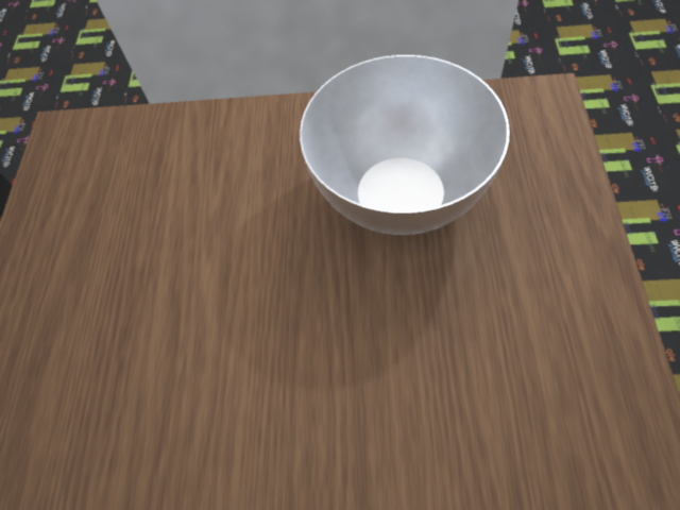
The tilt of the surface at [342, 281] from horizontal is 0°.
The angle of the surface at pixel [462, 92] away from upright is 11°.
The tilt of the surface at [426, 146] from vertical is 43°.
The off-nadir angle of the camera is 30°.
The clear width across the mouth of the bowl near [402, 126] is 0.208 m.
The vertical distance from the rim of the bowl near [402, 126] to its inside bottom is 0.111 m.
